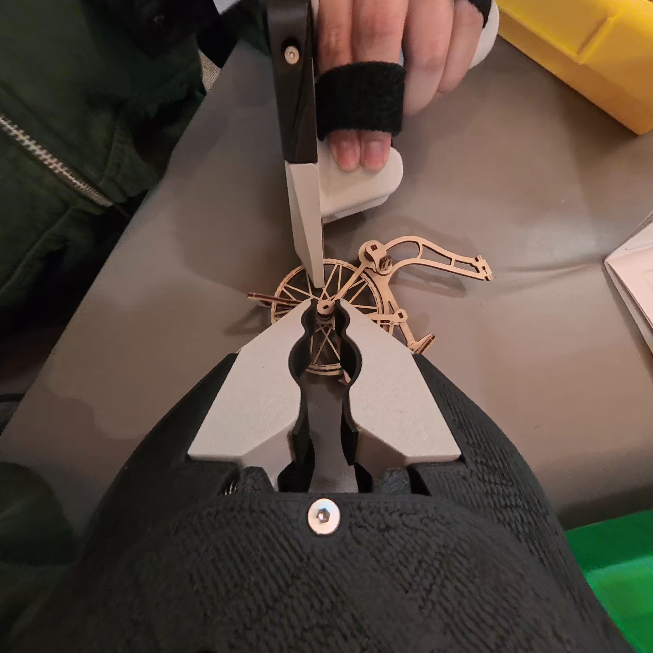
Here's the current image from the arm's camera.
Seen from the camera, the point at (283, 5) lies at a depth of 100 mm.
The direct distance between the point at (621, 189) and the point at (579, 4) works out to 105 mm.
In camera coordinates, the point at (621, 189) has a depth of 175 mm.
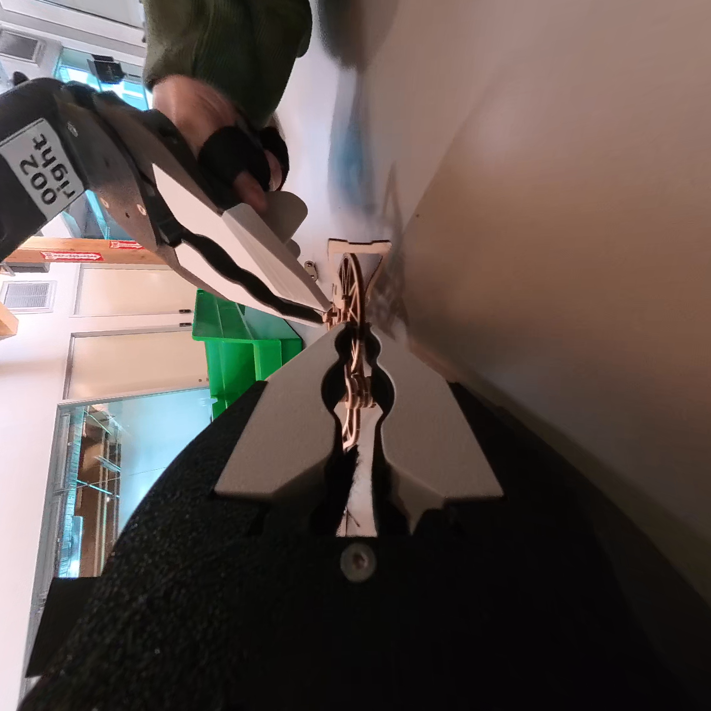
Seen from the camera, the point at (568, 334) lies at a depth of 78 mm.
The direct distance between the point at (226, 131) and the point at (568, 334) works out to 172 mm.
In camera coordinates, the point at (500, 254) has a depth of 94 mm.
